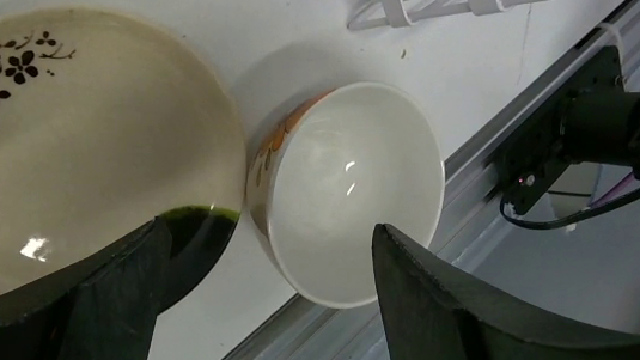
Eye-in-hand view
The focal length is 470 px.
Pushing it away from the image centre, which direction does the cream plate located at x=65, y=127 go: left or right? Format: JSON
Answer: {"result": "left"}
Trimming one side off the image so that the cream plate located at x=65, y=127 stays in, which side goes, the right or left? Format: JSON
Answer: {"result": "right"}
